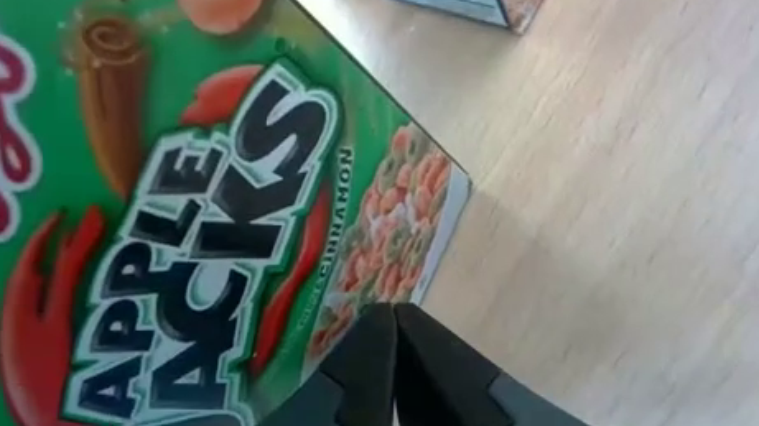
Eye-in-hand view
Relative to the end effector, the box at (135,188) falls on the left.
